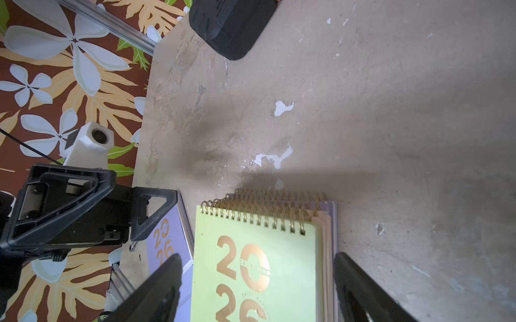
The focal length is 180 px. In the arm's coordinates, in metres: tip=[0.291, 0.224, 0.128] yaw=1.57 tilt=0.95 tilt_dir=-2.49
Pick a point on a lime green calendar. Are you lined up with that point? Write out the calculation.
Lime green calendar: at (260, 272)
Going straight down, the gripper lands at: (303, 247)
Gap right in the image ≈ -0.040 m
Gap up in the image ≈ -0.023 m
Image right, in the arm's axes = (cos(yaw), sin(yaw)) = (cos(1.57), sin(1.57)) = (0.001, 1.000)
Image up, in the arm's axes = (-sin(yaw), cos(yaw)) = (-1.000, 0.001)
Move = gap right · image right + gap up · image up = -0.040 · (0.001, 1.000) + (-0.023) · (-1.000, 0.001) = (0.023, -0.040) m
Goal = tip + move = (0.291, 0.224) + (0.023, -0.040) = (0.314, 0.184) m
Length of the move = √(0.023² + (-0.040)²) = 0.046 m
Lined up (within 0.02 m)? 0.046 ≥ 0.02, so no
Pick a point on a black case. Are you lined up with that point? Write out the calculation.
Black case: at (228, 22)
Going straight down, the gripper lands at: (303, 247)
Gap right in the image ≈ -0.099 m
Gap up in the image ≈ 0.267 m
Image right, in the arm's axes = (cos(yaw), sin(yaw)) = (cos(1.57), sin(1.57)) = (0.001, 1.000)
Image up, in the arm's axes = (-sin(yaw), cos(yaw)) = (-1.000, 0.001)
Move = gap right · image right + gap up · image up = -0.099 · (0.001, 1.000) + 0.267 · (-1.000, 0.001) = (-0.267, -0.099) m
Goal = tip + move = (0.291, 0.224) + (-0.267, -0.099) = (0.024, 0.125) m
Length of the move = √((-0.267)² + (-0.099)²) = 0.285 m
Lined up (within 0.02 m)? 0.285 ≥ 0.02, so no
